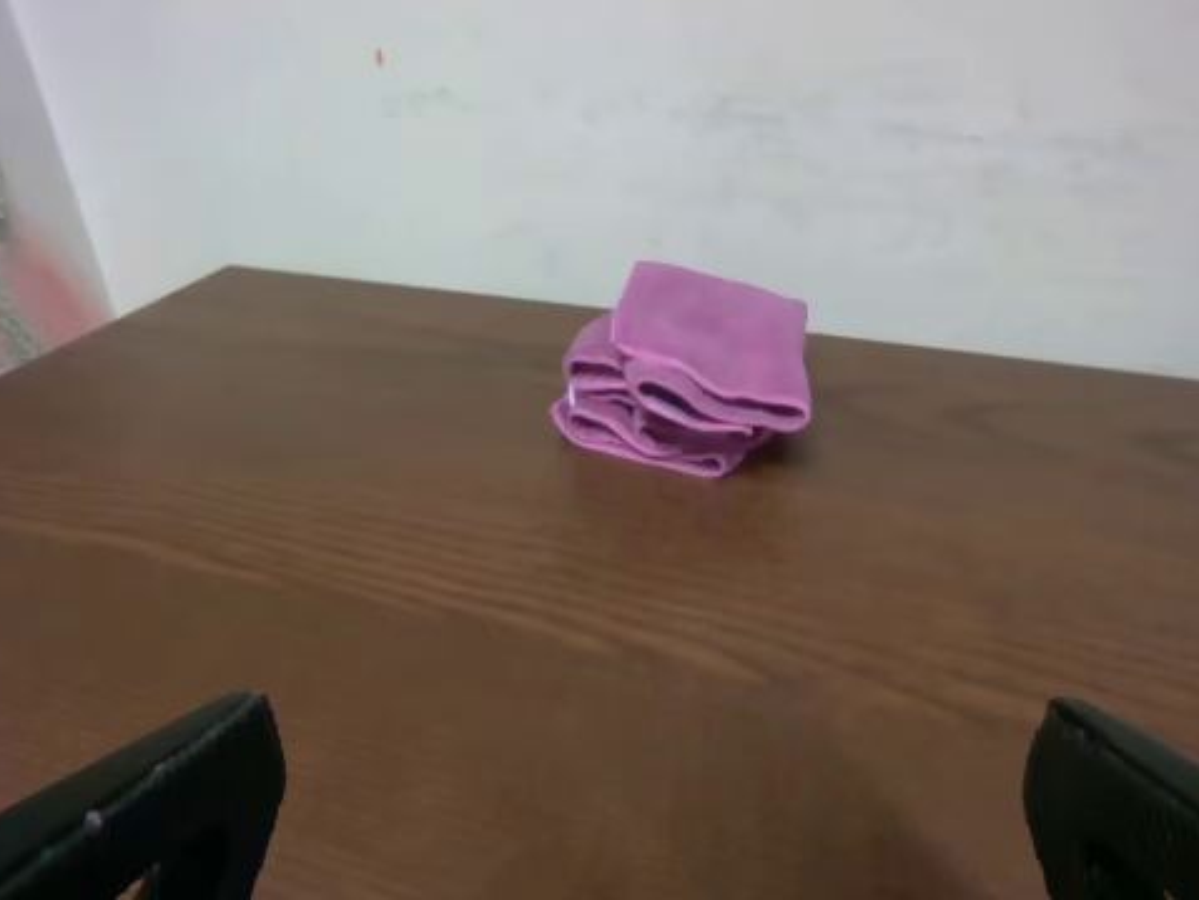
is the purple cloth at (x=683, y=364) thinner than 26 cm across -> Yep.
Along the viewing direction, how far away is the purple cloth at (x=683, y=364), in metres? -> 0.413 m.
